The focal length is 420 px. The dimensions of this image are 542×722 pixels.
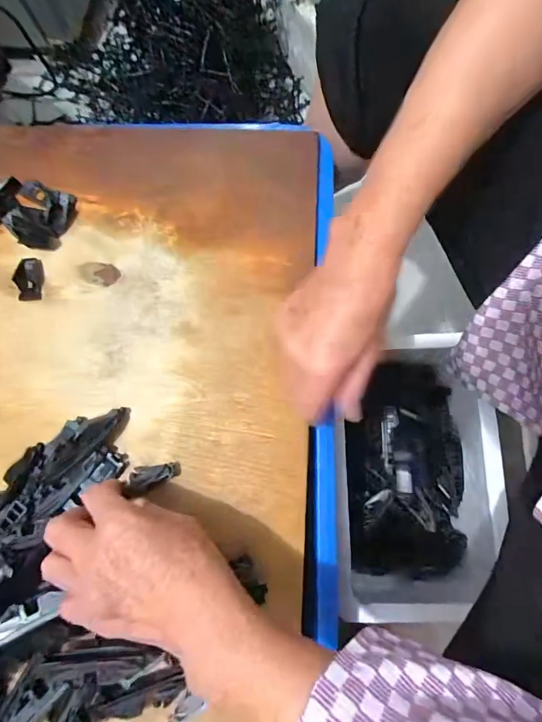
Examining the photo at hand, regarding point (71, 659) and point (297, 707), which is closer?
point (297, 707)

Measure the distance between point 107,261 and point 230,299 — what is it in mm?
125

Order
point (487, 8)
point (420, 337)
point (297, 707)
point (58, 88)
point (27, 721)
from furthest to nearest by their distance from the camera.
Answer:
1. point (58, 88)
2. point (420, 337)
3. point (27, 721)
4. point (487, 8)
5. point (297, 707)

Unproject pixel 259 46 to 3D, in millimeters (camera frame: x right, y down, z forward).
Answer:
(-20, -565, 749)

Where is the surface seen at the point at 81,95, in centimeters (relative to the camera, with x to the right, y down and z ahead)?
(-35.8, -50.3, 79.4)

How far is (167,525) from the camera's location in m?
0.266

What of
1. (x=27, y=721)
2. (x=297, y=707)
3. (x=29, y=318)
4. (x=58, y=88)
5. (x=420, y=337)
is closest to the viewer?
(x=297, y=707)

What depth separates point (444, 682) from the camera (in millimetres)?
215

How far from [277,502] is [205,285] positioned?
206 mm

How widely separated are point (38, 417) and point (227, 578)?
0.755ft

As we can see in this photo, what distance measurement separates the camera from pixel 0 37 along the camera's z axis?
2.508 feet

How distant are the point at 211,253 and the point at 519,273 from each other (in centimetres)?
27.7

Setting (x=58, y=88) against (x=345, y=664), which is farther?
(x=58, y=88)

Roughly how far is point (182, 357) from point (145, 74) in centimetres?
55.5

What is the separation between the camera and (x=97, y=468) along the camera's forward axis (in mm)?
345

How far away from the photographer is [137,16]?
688mm

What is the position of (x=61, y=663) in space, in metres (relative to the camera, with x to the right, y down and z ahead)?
(-0.149, 0.216, 0.298)

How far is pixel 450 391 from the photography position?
53.5 centimetres

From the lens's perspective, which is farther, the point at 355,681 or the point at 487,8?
the point at 487,8

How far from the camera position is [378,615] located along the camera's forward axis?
416 millimetres

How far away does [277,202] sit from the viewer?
407 mm

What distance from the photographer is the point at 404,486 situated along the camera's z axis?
1.687 ft

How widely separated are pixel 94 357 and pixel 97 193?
16.8 cm
